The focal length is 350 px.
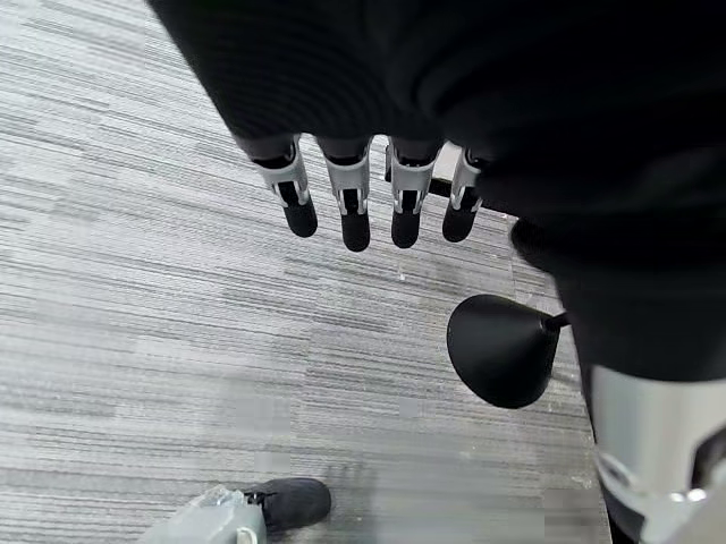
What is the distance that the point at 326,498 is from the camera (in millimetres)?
522

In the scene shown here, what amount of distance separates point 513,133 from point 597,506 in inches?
32.73

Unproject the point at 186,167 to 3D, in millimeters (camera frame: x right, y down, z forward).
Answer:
(-349, -238, 676)

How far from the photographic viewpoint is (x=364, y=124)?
79 millimetres

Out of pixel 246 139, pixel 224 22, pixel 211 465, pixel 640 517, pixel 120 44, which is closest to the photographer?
pixel 224 22

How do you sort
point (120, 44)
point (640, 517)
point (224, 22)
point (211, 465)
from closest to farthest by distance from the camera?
point (224, 22) → point (640, 517) → point (211, 465) → point (120, 44)

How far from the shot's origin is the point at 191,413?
1.744 ft

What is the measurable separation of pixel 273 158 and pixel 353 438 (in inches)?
21.75

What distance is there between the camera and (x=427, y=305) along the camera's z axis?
720mm

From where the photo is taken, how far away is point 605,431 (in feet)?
0.442

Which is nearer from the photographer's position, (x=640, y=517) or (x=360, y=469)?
(x=640, y=517)

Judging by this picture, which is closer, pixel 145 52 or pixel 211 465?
pixel 211 465

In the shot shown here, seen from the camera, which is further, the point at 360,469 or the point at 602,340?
the point at 360,469

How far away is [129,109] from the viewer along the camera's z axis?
27.16 inches

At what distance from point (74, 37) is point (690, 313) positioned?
106.8cm

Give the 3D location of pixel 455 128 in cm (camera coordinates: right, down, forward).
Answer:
(1.6, -3.1, 6.8)

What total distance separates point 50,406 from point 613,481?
645 millimetres

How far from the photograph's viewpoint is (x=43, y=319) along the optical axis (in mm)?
521

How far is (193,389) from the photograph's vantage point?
543 mm

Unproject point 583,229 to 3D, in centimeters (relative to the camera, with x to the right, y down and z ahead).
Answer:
(5.2, -1.5, 8.7)

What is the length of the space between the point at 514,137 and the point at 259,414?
1.894ft

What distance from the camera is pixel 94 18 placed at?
0.750 m

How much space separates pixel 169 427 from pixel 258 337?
17.8 cm
